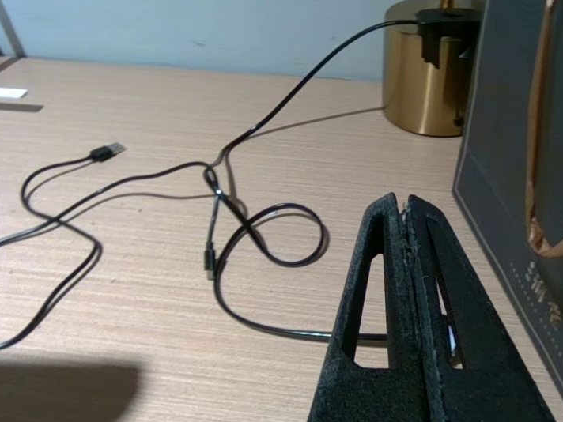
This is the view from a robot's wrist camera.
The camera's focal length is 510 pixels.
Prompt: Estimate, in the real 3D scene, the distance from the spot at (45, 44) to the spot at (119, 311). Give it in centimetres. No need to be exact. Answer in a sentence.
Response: The distance of the spot at (45, 44) from the spot at (119, 311) is about 49 centimetres.

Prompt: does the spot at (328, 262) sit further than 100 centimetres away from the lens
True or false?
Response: false

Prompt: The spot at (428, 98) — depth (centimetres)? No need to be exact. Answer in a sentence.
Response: In camera coordinates, the spot at (428, 98) has a depth of 52 centimetres.

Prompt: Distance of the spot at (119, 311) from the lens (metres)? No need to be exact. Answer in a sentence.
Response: The depth of the spot at (119, 311) is 0.39 metres.

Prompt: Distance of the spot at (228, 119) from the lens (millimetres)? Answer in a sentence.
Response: The depth of the spot at (228, 119) is 593 millimetres.

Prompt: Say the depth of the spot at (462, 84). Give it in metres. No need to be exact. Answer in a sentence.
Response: Measured from the camera, the spot at (462, 84) is 0.50 metres away.

